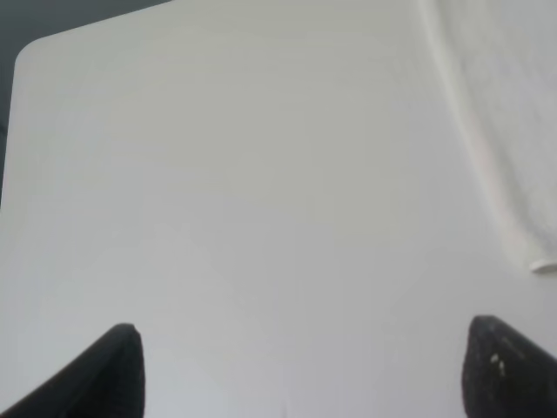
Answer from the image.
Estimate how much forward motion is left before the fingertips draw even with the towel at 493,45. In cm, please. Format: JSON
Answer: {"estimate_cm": 38.2}
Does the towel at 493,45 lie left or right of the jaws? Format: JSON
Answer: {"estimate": "right"}
